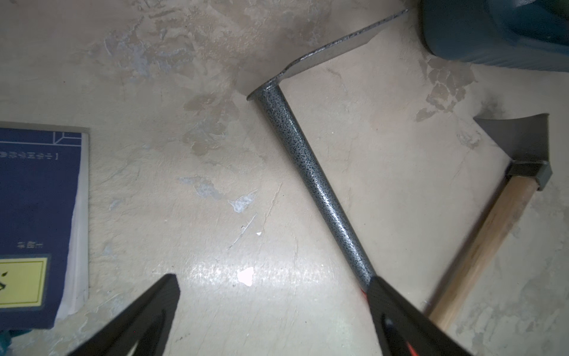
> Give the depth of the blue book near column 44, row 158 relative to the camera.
14.5 cm or so.
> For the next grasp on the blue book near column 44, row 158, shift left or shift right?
Left, judging by the image.
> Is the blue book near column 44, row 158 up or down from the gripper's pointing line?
Move the gripper up.
